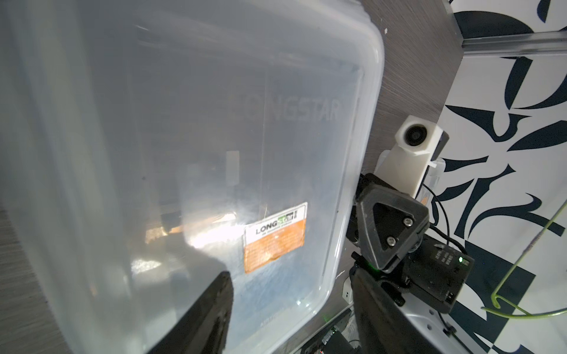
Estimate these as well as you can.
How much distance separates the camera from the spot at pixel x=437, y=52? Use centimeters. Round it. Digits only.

41

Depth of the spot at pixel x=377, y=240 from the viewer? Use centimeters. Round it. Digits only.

16

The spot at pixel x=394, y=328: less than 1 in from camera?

No

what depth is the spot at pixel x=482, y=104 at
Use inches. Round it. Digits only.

21

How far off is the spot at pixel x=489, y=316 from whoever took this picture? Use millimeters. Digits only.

519

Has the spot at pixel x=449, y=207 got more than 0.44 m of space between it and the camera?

Yes

